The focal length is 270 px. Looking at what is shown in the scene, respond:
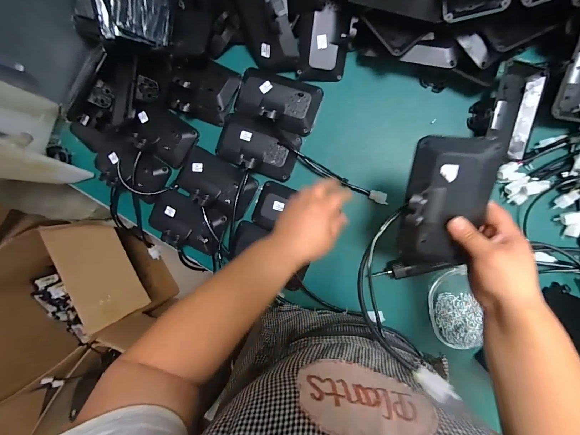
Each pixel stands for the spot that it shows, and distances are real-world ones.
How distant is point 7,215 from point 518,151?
5.242 feet

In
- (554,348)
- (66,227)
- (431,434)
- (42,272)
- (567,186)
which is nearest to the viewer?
(431,434)

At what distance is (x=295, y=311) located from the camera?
50.8cm

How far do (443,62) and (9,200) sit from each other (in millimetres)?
1152

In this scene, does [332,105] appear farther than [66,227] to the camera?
No

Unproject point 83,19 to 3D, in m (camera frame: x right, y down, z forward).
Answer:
(-0.371, -0.356, 0.488)

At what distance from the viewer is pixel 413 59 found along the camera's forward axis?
17.84 inches

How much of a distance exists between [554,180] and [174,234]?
2.274ft

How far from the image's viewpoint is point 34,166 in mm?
494

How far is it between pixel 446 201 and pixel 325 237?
0.502 ft

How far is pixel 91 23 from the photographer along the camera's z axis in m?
0.495

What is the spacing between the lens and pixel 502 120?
0.463m

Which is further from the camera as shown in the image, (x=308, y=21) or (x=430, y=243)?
(x=308, y=21)

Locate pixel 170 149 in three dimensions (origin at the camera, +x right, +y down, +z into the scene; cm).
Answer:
(-24.6, -14.0, 55.7)

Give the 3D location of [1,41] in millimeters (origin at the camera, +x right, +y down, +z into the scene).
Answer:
(-474, -290, 447)

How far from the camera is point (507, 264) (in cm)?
28.2

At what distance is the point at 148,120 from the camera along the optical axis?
0.551 m

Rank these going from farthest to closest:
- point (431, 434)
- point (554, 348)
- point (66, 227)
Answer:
point (66, 227), point (554, 348), point (431, 434)

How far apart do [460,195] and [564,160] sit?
307 millimetres

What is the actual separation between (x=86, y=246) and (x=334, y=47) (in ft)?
3.506

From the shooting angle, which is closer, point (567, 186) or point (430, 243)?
point (430, 243)

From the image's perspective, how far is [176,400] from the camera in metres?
0.294

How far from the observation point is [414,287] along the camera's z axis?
53.3 centimetres
